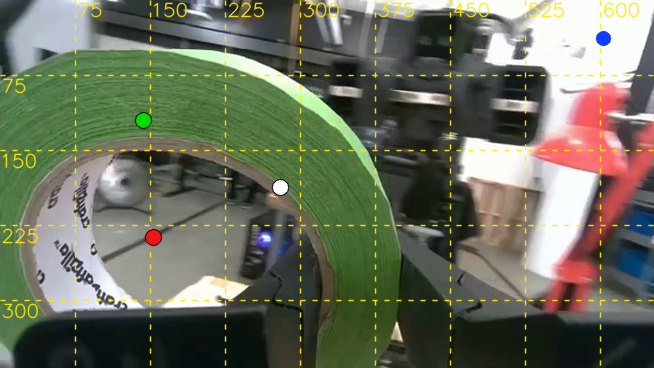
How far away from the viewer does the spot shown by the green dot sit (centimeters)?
8
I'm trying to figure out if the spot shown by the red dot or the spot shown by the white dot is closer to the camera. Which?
spot shown by the white dot
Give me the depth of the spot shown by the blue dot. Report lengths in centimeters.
381
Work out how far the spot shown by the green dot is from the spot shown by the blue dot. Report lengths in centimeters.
523
